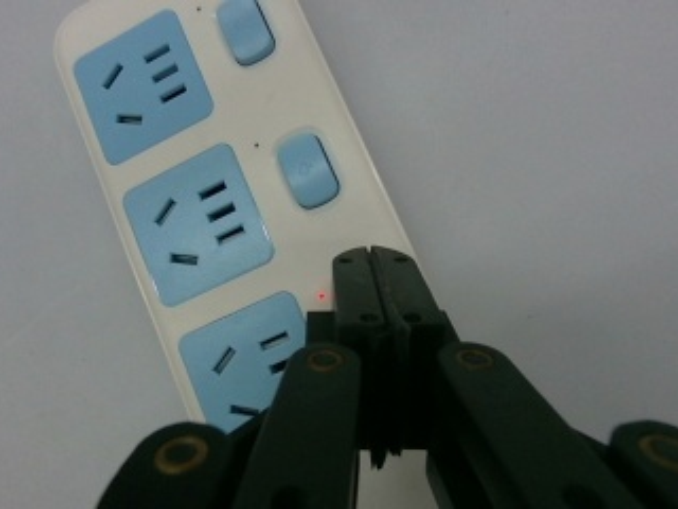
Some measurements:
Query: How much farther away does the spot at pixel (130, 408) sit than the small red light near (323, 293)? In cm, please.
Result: 4 cm.
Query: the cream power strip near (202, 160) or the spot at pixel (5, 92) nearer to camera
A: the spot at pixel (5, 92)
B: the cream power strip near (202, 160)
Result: B: the cream power strip near (202, 160)
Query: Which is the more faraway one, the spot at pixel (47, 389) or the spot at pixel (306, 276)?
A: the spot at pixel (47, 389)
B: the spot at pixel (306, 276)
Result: A: the spot at pixel (47, 389)
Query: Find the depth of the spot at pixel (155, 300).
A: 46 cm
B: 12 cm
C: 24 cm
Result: B: 12 cm
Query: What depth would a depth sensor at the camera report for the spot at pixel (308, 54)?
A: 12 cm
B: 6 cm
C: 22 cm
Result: A: 12 cm
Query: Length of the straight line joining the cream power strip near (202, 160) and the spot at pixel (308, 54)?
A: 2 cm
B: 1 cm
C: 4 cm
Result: C: 4 cm
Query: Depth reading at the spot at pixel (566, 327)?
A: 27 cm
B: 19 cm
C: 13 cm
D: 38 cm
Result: C: 13 cm
